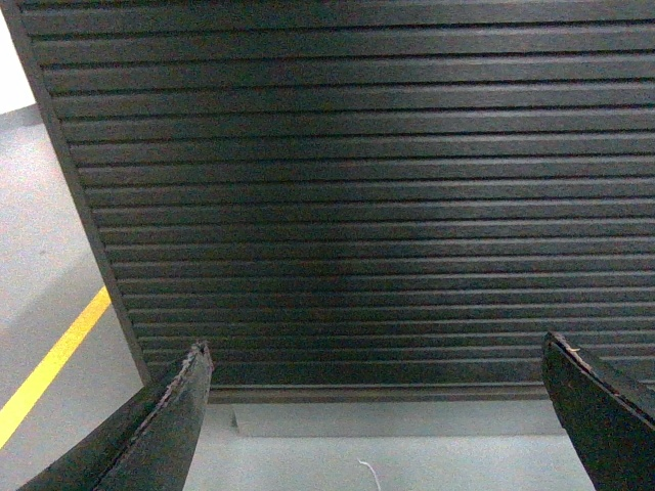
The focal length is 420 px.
what is distance of pixel (427, 285) to the camera
Answer: 49.3 centimeters.
What's the camera's distance to pixel (230, 227)?
Answer: 46.2 centimeters.
What is the distance between the camera and pixel (566, 383)?
Answer: 8.8 centimeters.
For my depth test, please say which of pixel (225, 131) and pixel (147, 300) is the farther object.
Answer: Pixel (147, 300).
Give me the depth of pixel (498, 53).
Answer: 36.7 centimeters.
